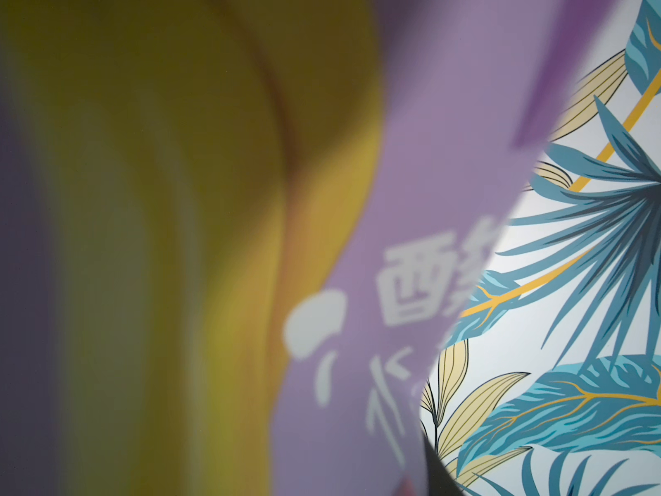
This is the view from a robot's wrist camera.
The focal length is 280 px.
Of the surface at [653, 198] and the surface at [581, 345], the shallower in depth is the surface at [653, 198].
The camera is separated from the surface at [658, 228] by 0.426 meters.
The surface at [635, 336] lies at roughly 0.470 meters from the camera.
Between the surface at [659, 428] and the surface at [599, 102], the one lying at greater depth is the surface at [659, 428].
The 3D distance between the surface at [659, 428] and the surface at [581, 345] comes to 0.206 meters.
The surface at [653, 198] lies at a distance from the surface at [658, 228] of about 0.047 meters.
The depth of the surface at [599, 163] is 0.419 meters.
